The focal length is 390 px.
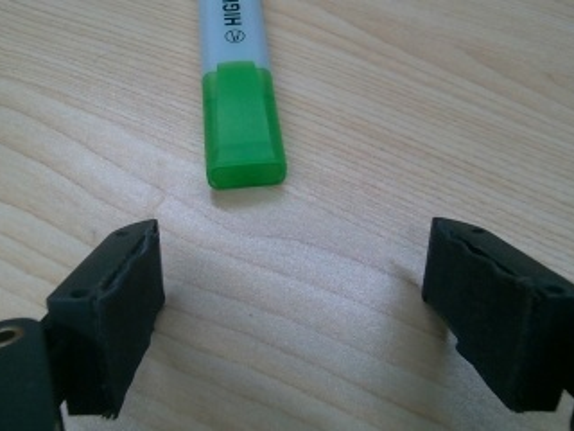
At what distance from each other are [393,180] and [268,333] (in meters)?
0.064

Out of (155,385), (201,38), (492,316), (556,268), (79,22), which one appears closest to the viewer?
(492,316)

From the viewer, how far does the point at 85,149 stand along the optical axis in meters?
0.128

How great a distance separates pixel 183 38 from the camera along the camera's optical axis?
0.159 m

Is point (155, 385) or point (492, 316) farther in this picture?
point (155, 385)

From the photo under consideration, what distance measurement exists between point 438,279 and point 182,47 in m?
0.131

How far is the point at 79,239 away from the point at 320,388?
8.0 centimetres

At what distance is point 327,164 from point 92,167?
7.8 cm

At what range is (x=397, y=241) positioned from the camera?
0.394 feet

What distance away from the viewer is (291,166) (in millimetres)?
131

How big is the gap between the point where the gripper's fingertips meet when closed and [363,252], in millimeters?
23

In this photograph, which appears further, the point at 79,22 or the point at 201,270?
the point at 79,22

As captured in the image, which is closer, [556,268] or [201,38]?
[556,268]

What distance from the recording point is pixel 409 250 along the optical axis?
0.119m

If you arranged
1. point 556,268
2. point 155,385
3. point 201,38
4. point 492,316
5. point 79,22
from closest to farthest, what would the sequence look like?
point 492,316 < point 155,385 < point 556,268 < point 201,38 < point 79,22

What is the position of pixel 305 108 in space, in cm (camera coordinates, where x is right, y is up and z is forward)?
(0.7, 3.9, 14.3)

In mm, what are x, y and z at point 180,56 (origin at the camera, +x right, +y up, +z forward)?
(-43, 64, 153)

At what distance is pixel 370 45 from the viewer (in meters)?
0.163

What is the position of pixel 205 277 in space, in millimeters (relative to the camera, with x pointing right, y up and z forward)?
(-23, -18, 110)

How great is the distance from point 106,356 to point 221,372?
44 mm

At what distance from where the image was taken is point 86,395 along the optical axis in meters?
0.061

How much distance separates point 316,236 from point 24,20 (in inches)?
6.19

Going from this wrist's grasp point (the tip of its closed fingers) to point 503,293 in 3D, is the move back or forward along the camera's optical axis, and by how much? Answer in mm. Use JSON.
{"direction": "back", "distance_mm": 43}

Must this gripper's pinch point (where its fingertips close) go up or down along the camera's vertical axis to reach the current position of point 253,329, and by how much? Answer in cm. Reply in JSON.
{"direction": "down", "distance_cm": 2.4}

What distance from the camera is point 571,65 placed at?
0.163m

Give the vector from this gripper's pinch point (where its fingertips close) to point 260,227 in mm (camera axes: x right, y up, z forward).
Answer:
(-9, 3, 6)

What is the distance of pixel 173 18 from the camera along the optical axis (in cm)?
16.5
